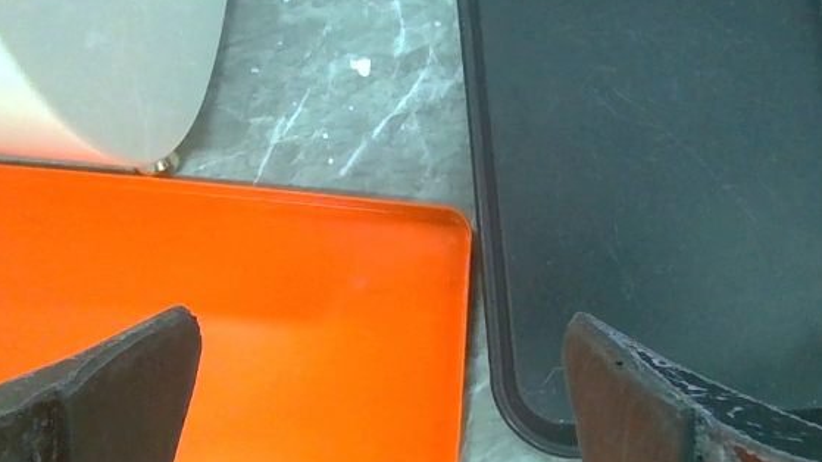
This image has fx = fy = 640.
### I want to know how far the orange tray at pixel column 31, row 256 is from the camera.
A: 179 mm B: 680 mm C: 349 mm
C

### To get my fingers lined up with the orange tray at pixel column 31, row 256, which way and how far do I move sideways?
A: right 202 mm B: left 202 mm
B

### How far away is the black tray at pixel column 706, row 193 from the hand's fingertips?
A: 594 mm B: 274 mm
B

